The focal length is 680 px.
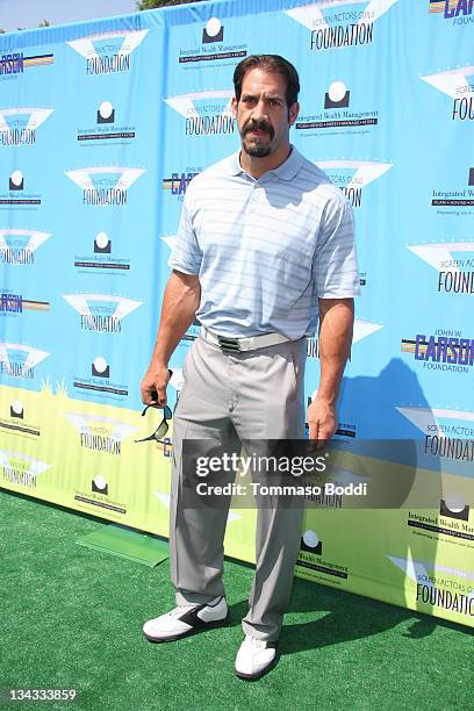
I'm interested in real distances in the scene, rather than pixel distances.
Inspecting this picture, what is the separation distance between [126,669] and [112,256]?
194 centimetres

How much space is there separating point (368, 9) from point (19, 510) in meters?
2.97

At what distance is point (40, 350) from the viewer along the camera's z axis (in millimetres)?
3785

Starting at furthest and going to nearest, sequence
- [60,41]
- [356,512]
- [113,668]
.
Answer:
[60,41]
[356,512]
[113,668]

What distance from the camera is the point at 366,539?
2916mm

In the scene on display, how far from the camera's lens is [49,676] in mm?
2246

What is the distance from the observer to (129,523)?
11.5 ft

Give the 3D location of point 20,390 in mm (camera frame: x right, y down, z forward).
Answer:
(-1248, 204, 3914)

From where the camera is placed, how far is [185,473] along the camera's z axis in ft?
8.20

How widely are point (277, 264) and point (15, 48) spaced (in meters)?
2.41

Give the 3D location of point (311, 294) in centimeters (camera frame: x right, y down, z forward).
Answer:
(26, -21, 234)

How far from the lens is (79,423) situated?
3689mm

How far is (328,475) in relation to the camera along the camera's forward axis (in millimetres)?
3006

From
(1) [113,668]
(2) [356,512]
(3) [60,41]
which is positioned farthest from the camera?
(3) [60,41]

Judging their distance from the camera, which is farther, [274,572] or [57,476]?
[57,476]

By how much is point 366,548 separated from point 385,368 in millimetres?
793

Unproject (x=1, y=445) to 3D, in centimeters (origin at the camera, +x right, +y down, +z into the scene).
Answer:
(-140, 53, 403)

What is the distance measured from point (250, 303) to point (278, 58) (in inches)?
31.0

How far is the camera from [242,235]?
223 cm

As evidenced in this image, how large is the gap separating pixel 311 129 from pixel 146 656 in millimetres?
2145

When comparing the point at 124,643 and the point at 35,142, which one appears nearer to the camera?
the point at 124,643

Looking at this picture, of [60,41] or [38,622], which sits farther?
[60,41]

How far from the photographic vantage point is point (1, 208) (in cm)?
386
